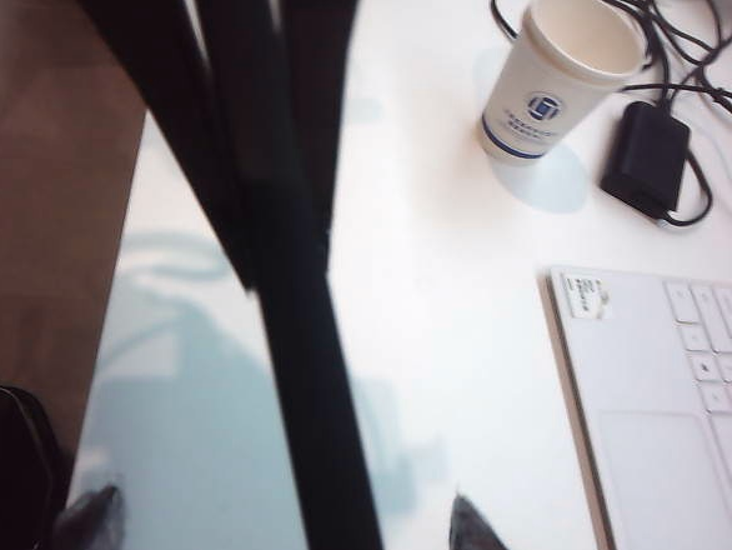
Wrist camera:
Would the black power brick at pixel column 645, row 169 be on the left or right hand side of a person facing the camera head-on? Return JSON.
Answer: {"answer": "left"}
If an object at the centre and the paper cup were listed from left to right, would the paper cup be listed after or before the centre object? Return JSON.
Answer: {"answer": "after"}
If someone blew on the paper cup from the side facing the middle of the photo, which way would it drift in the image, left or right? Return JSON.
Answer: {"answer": "right"}
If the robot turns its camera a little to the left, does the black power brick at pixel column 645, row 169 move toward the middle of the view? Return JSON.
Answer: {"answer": "no"}
